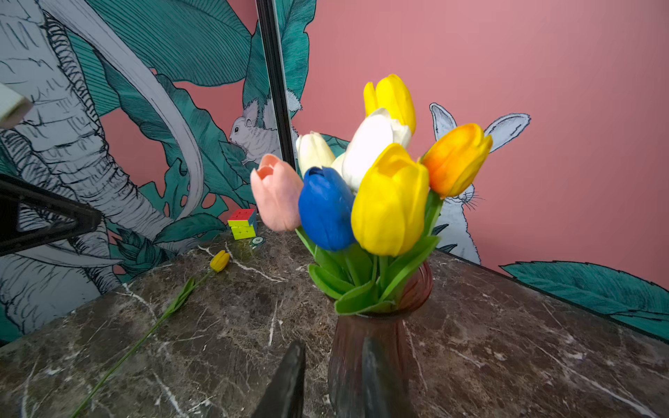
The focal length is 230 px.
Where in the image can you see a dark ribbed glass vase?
[347, 336]

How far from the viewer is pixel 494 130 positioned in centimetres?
42.3

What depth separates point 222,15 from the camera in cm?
56.0

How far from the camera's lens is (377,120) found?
0.126m

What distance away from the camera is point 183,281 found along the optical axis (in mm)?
512

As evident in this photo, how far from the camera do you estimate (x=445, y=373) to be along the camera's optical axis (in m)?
0.334

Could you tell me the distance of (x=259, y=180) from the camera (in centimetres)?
13.0

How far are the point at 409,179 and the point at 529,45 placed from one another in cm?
44.6

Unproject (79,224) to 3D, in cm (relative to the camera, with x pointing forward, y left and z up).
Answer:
(21.6, 23.3, -0.8)

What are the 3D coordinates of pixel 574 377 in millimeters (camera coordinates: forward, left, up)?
(322, -336, -209)

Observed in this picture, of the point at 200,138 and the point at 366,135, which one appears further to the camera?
the point at 200,138

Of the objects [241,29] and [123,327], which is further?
[241,29]

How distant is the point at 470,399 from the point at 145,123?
2.441 ft

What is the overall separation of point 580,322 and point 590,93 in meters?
0.334

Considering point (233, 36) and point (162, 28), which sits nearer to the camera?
point (162, 28)

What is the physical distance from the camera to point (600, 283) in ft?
1.330

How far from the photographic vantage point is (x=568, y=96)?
349 mm

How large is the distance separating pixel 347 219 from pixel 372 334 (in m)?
0.124
